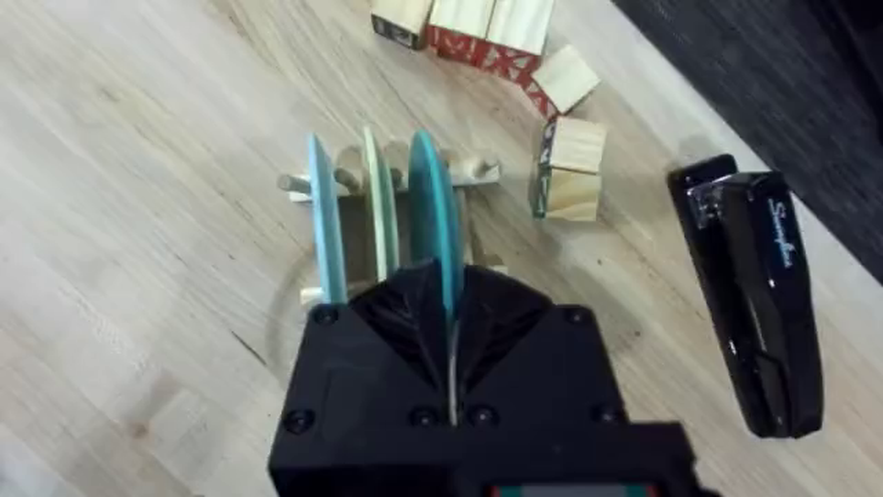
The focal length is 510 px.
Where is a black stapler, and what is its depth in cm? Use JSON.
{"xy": [734, 206], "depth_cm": 28.1}
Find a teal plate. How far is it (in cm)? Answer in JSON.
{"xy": [323, 185], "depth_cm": 21.2}
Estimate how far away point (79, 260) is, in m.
0.307
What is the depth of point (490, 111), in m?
0.318
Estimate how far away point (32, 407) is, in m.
0.309
